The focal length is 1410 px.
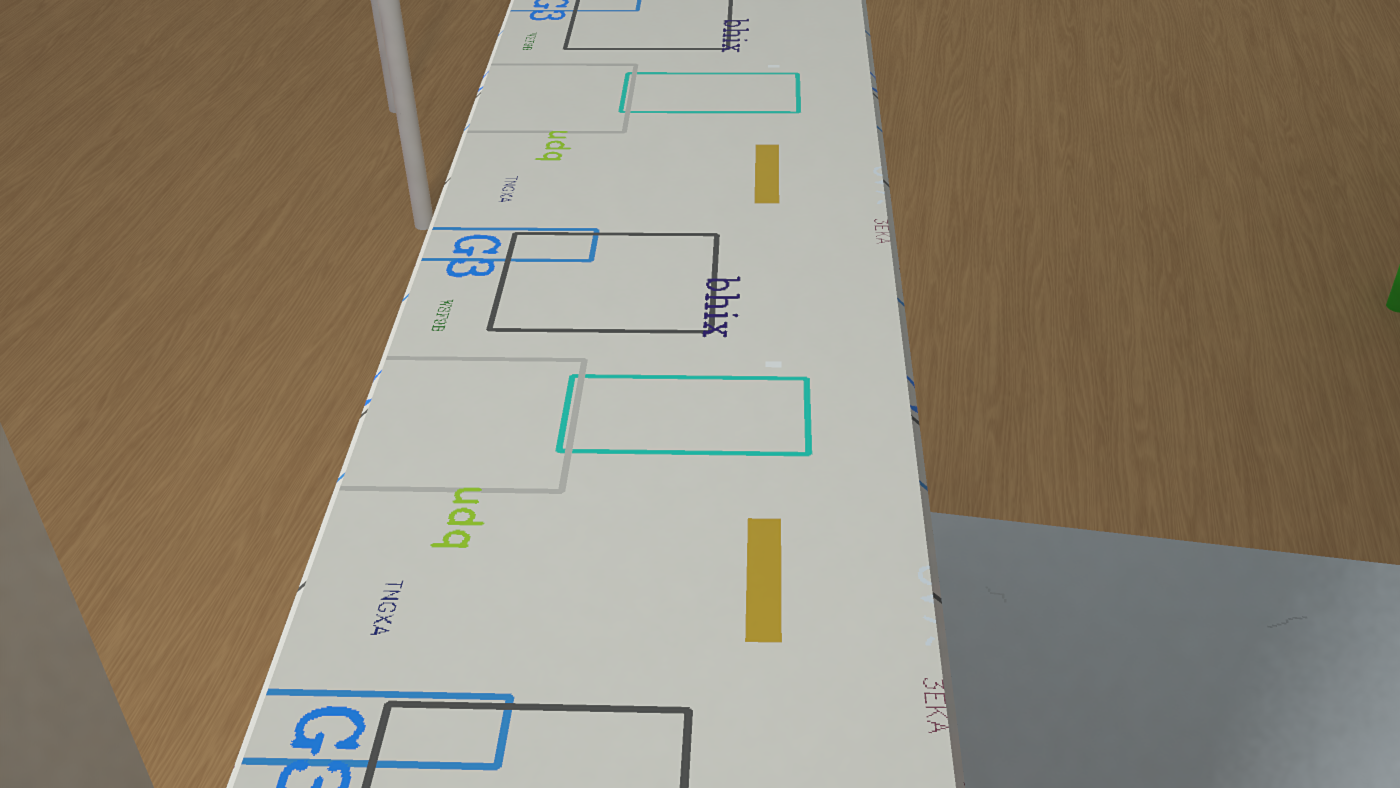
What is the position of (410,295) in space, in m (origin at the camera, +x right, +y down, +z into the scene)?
(-0.031, -0.010, 0.150)

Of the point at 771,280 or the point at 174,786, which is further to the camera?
the point at 174,786

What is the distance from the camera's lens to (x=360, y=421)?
5.28 inches

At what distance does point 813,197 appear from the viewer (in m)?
0.164

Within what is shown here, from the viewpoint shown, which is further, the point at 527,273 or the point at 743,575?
the point at 527,273

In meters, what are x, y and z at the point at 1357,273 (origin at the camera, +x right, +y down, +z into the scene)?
(0.888, -0.163, 1.910)

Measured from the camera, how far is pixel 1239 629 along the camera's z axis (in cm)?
31.6

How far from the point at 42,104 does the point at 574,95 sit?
97.88 inches

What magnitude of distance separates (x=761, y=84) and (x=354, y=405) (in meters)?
1.597

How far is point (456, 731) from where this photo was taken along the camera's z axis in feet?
0.343

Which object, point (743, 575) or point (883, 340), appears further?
point (883, 340)

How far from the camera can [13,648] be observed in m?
0.425

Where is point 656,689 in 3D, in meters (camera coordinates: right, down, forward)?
(-0.003, 0.022, 0.107)

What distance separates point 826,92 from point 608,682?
3.99 inches

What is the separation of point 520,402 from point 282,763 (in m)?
0.044

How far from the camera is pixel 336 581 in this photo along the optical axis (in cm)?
11.7

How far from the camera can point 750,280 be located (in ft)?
0.495

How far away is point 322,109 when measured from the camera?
2.343 meters

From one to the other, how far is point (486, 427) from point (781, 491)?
2.9cm

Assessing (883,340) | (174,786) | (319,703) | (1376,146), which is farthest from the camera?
(1376,146)

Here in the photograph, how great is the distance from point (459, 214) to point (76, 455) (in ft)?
5.435

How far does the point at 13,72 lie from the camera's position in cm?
247.5

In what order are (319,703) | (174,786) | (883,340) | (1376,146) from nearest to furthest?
1. (319,703)
2. (883,340)
3. (174,786)
4. (1376,146)
